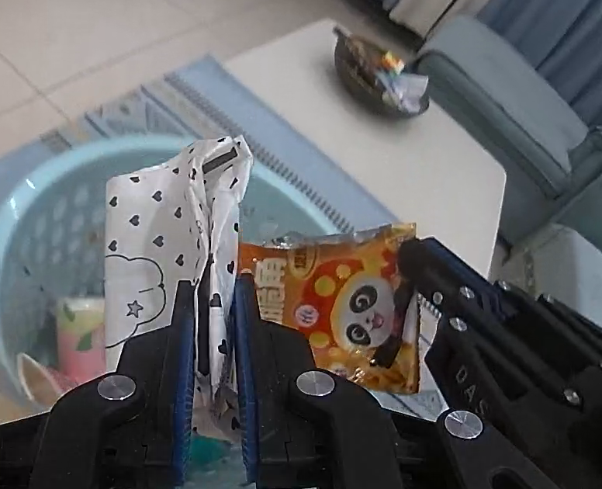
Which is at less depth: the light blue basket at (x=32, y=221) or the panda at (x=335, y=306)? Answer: panda
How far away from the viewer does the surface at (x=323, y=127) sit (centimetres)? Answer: 91
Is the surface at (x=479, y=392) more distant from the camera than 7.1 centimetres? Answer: Yes
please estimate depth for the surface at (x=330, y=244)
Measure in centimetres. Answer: 22
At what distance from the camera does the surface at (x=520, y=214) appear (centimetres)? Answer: 166
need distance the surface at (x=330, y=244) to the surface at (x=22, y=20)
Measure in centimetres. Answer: 146
